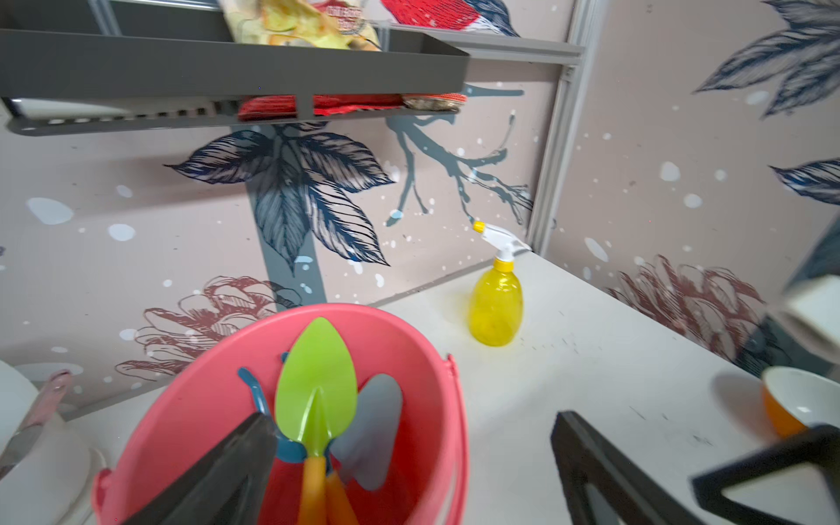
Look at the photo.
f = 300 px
In this image, the pink bucket near 205,403 sits on the gripper's left.
The camera sees the pink bucket near 205,403 at a depth of 227 millimetres.
The lateral correction needed for the lime-green plastic spade near 316,385 is to the left.
From the viewpoint of this photo, the lime-green plastic spade near 316,385 is 274 millimetres away.
